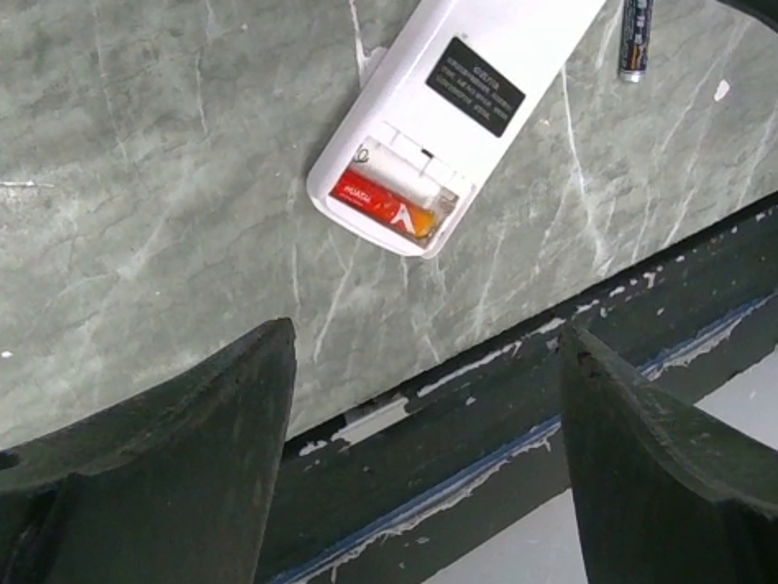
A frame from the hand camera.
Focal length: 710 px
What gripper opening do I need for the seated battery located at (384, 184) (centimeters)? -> 2.1 centimeters
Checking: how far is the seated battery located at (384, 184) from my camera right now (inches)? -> 9.1 inches.
